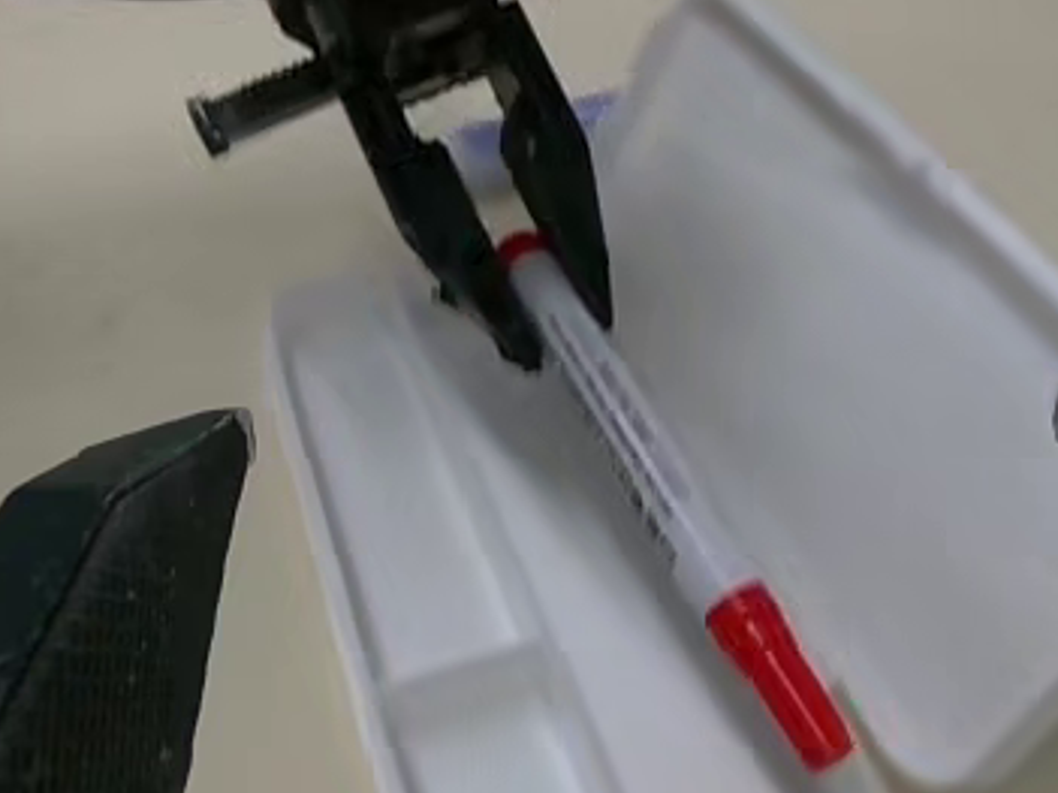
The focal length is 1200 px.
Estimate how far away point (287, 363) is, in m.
0.33
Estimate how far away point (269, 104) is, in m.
0.28
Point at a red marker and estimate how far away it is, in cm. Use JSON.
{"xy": [718, 583], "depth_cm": 23.0}
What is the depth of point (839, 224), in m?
0.26
